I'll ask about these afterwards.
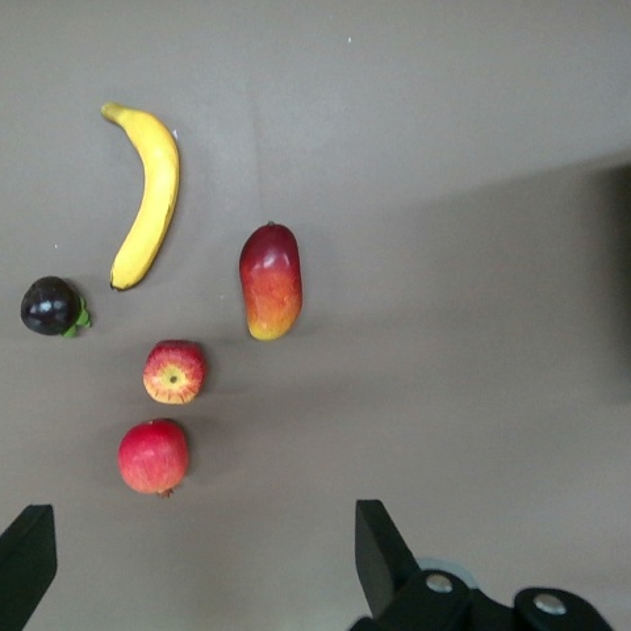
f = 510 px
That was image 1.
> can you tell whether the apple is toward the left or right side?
left
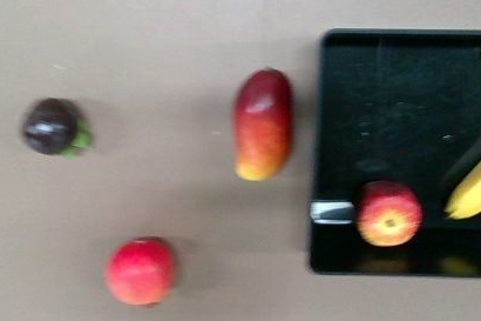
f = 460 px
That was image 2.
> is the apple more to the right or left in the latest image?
right
